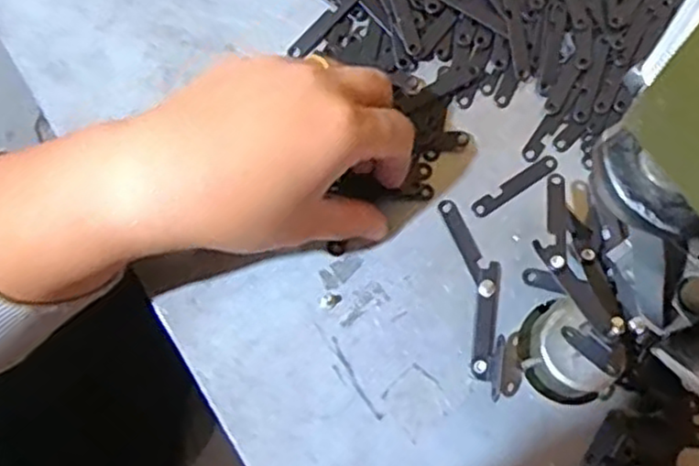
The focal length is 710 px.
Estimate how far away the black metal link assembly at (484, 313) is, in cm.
33.6
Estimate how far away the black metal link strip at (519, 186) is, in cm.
35.7
